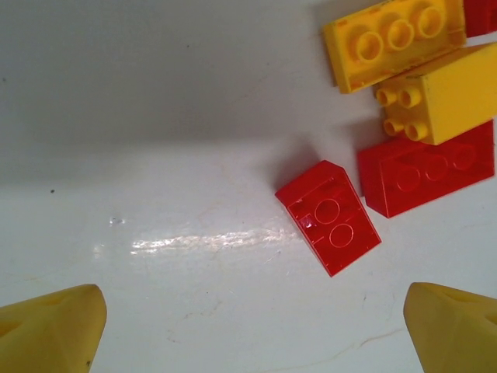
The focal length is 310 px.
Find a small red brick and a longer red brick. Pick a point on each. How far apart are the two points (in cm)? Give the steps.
Small red brick: at (328, 217), depth ≈ 14.4 cm
Longer red brick: at (427, 172), depth ≈ 15.0 cm
Gap across the image ≈ 5.5 cm
Depth gap = 15.0 − 14.4 = 0.6 cm
Total distance = √(gap across the image² + depth gap²) = √(5.5² + 0.6²) = 5.5 cm
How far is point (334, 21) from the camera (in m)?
0.141
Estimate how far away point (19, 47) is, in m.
0.119
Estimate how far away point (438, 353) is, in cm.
7.8
